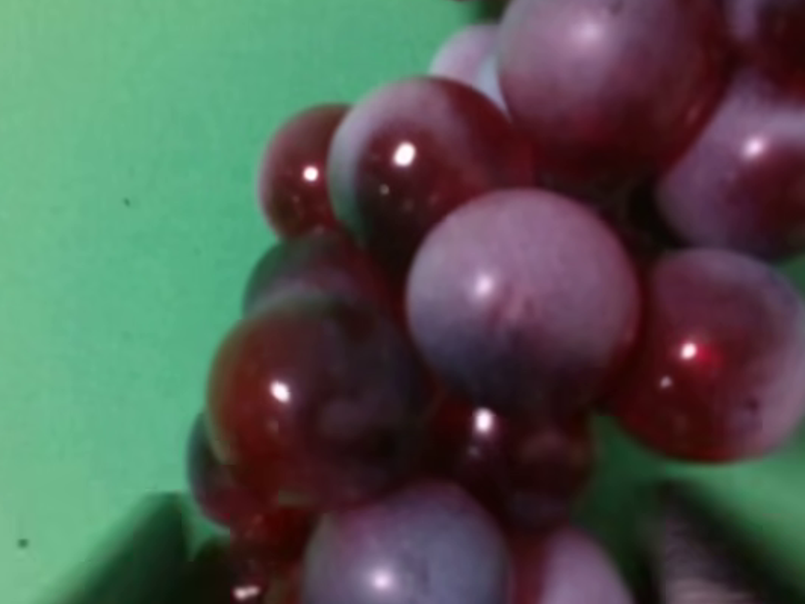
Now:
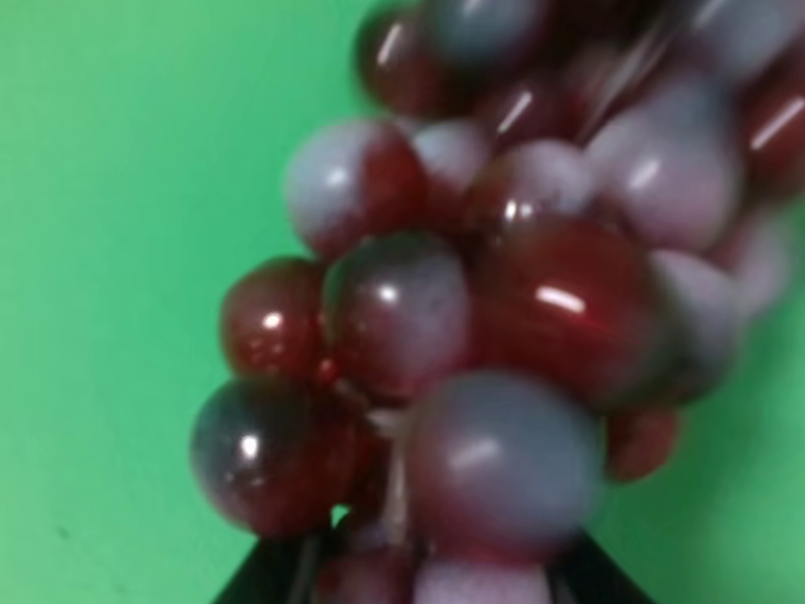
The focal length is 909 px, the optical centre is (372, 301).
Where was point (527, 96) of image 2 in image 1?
out of view
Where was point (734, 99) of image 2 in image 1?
out of view
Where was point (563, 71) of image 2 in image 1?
out of view
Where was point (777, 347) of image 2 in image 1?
out of view
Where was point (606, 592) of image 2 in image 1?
on the gripper
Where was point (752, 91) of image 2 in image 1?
out of view
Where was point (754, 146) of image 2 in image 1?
out of view
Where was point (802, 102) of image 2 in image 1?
out of view
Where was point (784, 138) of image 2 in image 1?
out of view
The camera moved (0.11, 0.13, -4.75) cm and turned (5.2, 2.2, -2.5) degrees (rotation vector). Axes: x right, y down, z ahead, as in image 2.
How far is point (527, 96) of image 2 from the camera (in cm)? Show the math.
Match in image 1: out of view, so can't triangulate
Depth ≈ 12.7 cm
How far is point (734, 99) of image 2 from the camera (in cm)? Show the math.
Match in image 1: out of view, so can't triangulate
Depth ≈ 12.5 cm
